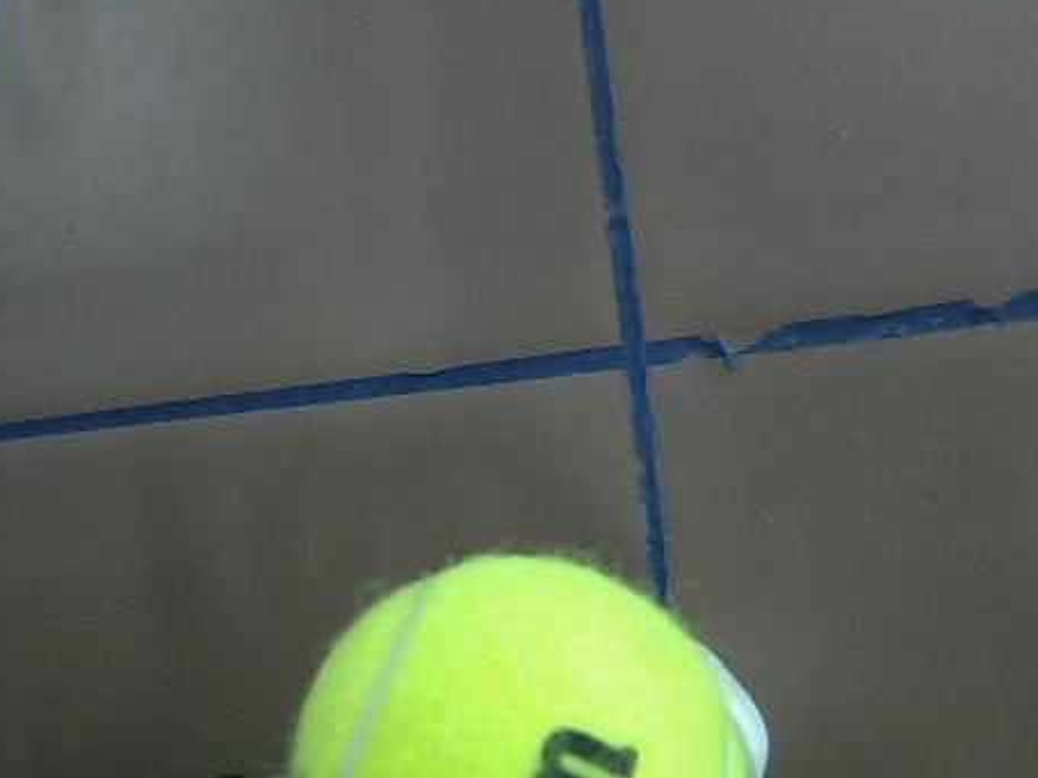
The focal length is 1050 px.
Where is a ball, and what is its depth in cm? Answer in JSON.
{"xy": [514, 683], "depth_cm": 13.2}
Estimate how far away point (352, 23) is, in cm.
52.8
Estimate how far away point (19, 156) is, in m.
0.637
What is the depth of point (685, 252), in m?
0.427
